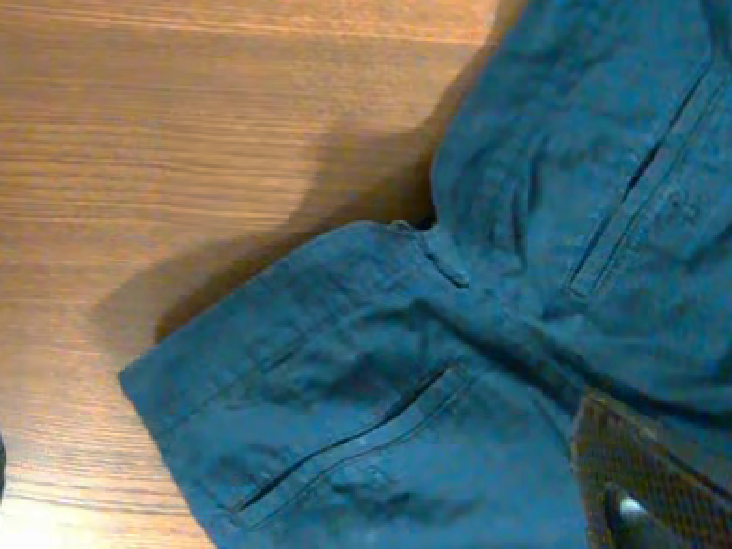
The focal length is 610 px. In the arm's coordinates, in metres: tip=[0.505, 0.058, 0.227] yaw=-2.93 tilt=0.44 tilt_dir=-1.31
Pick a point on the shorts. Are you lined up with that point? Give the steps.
Shorts: pixel (645, 262)
Going straight down, the gripper lands at: (298, 272)
Error right in the picture ≈ 0.181 m
Error up in the picture ≈ 0.007 m
Picture right, in the arm's axes = (cos(yaw), sin(yaw)) = (cos(-2.93), sin(-2.93)) = (-0.978, -0.210)
Picture up, in the arm's axes = (-sin(yaw), cos(yaw)) = (0.210, -0.978)
Move = error right · picture right + error up · picture up = 0.181 · (-0.978, -0.210) + 0.007 · (0.210, -0.978) = (-0.176, -0.045) m
New position = tip + move = (0.505, 0.058) + (-0.176, -0.045) = (0.329, 0.013) m
Length of the move = √((-0.176)² + (-0.045)²) = 0.182 m
Lined up (within 0.02 m)? 0.182 ≥ 0.02, so no
